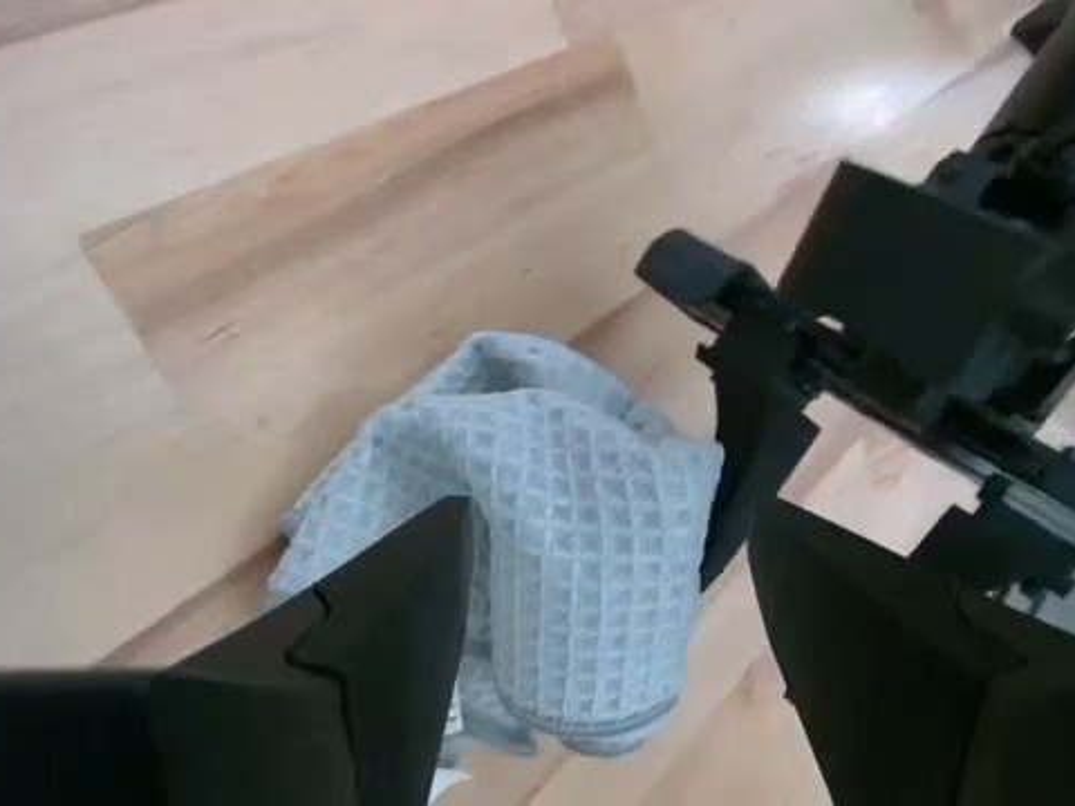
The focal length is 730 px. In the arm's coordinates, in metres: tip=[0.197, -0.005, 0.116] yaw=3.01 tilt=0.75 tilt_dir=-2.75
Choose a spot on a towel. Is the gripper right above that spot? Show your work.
Towel: pixel (554, 538)
Where the gripper would land: (340, 484)
Offset right in the picture ≈ 0.032 m
Offset up in the picture ≈ -0.010 m
Picture right, in the arm's axes = (cos(yaw), sin(yaw)) = (cos(3.01), sin(3.01)) = (-0.991, 0.131)
Picture up, in the arm's axes = (-sin(yaw), cos(yaw)) = (-0.131, -0.991)
Move = offset right × picture right + offset up × picture up = 0.032 × (-0.991, 0.131) + (-0.010) × (-0.131, -0.991) = (-0.030, 0.014) m
Goal = tip + move = (0.197, -0.005) + (-0.030, 0.014) = (0.167, 0.009) m
Distance to move = √((-0.030)² + 0.014²) = 0.033 m
Lined up (within 0.02 m)? 0.033 ≥ 0.02, so no
